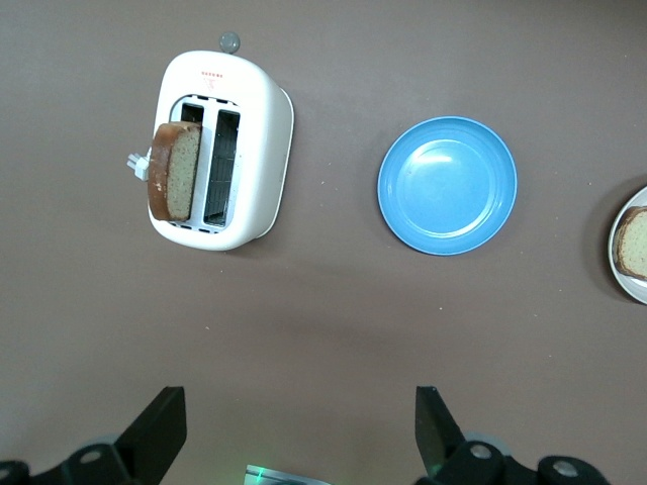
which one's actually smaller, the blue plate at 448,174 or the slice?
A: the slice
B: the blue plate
A
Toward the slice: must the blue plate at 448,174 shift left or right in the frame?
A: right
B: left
B
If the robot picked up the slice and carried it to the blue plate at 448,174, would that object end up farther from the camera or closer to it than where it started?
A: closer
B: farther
B
